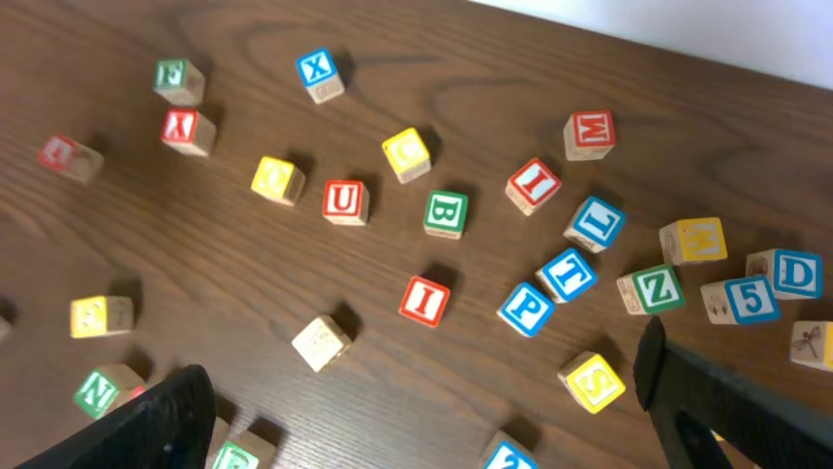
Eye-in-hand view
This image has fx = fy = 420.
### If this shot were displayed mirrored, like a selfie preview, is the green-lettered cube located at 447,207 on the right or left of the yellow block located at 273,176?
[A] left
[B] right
A

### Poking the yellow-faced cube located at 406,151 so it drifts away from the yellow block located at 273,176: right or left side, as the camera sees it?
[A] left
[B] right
A

